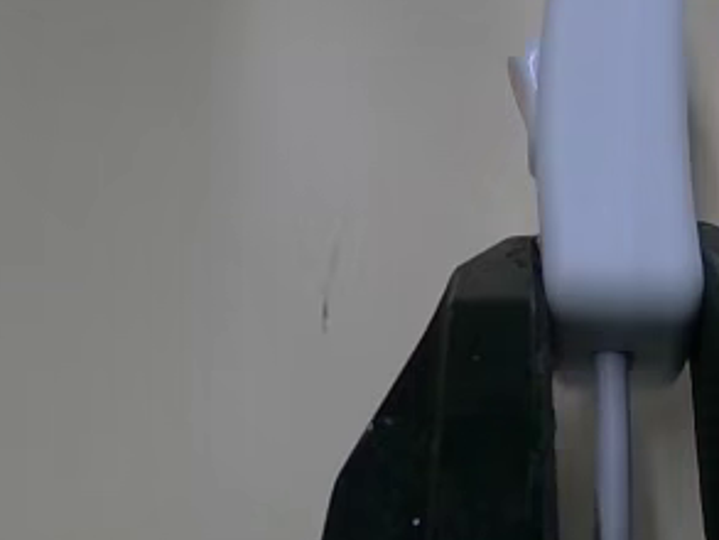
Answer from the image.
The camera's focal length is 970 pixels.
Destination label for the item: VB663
Query: I want the depth gap: how far behind the point at (538, 271) is the point at (195, 82)?
Result: 6.3 centimetres
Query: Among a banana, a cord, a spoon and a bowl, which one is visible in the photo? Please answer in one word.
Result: Cord
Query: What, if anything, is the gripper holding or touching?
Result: The gripper is holding a white, rounded rectangular object with a white cord extending from its end.
Query: Depth comparison between the point at (212, 111) and the point at (506, 283): which is farther?
Result: the point at (212, 111)
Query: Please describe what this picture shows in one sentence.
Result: The picture shows a close view of dark gripper fingers around a white, block-like object with a cord, above a plain, pale surface bearing a faint dark mark.
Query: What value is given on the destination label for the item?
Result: VB663
Query: Depth reading at the spot at (617, 89)?
Result: 8.8 centimetres
